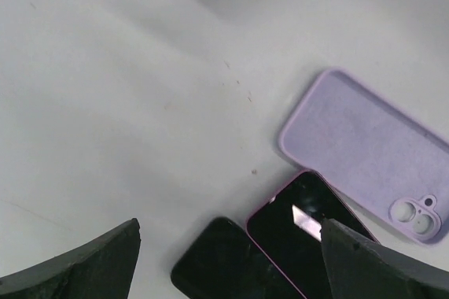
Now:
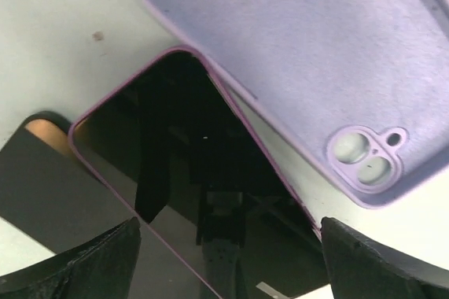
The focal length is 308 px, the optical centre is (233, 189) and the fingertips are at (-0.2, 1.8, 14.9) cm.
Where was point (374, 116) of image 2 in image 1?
[413, 190]
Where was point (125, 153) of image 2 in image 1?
[276, 232]
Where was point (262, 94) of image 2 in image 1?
[347, 188]
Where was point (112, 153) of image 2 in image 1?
[268, 233]
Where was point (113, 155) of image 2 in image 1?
[269, 234]
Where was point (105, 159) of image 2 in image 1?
[264, 238]
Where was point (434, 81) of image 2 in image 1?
[439, 167]
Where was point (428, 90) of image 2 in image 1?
[437, 171]
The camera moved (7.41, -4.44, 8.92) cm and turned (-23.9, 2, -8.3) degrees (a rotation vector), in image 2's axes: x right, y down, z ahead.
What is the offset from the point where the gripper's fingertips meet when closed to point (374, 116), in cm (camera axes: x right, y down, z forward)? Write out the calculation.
Same point in image 1: (413, 190)
Lens distortion: small
With the camera's turn undone = (413, 190) rotated by (23.9, -2, 8.3) degrees = (419, 84)
Parallax in x = 419 - 374 = 45 px
Pixels from centre = 419 - 233 = 186 px
Depth = (focal length × move right - pixels from centre × move ahead) / parallax = (308 × 7.41 - 186 × 8.92) / 45 = (2282.28 - 1659.12) / 45 = 623.16 / 45 = 13.8 cm
Right of the camera = (x - centre x) × depth / focal length = (374 - 233) × 13.8 / 308 = 6.3 cm
Down from the camera = (y - centre y) × depth / focal length = (116 - 189) × 13.8 / 308 = -3.3 cm
Offset = (right, down, depth) - fingertips = (6.3, -3.3, 13.8) - (-0.2, 1.8, 14.9) = (6.5, -5.1, -1.1) cm
Between the fingers? no
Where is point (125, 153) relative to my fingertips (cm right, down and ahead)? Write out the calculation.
Same point in image 1: (276, 232)
Lens distortion: small
With the camera's turn undone = (276, 232) rotated by (23.9, -2, 8.3) degrees = (269, 107)
Parallax in x = 269 - 125 = 144 px
Pixels from centre = 269 - 233 = 36 px
Depth = (focal length × move right - pixels from centre × move ahead) / parallax = (308 × 7.41 - 36 × 8.92) / 144 = (2282.28 - 321.12) / 144 = 1961.16 / 144 = 13.6 cm
Right of the camera = (x - centre x) × depth / focal length = (125 - 233) × 13.6 / 308 = -4.8 cm
Down from the camera = (y - centre y) × depth / focal length = (153 - 189) × 13.6 / 308 = -1.6 cm
Offset = (right, down, depth) - fingertips = (-4.8, -1.6, 13.6) - (-0.2, 1.8, 14.9) = (-4.6, -3.4, -1.3) cm
Between the fingers? no
